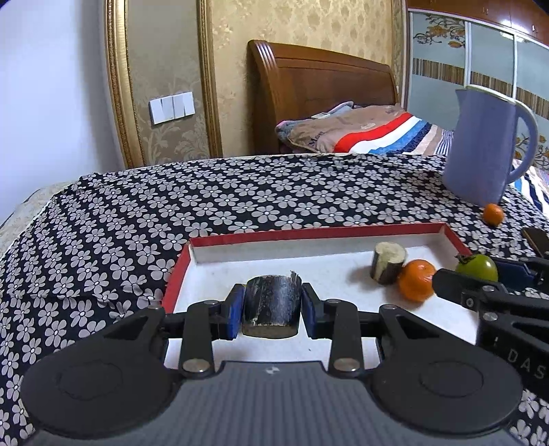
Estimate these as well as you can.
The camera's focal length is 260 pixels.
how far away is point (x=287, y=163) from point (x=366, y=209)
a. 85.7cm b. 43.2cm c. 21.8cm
c.
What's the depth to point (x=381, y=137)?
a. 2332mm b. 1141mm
b.
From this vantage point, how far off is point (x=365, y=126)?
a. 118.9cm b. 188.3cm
a.
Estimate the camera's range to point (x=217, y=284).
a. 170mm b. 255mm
b.
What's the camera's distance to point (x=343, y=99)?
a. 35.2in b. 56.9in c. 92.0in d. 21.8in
b.
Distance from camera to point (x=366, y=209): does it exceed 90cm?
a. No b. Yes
a.
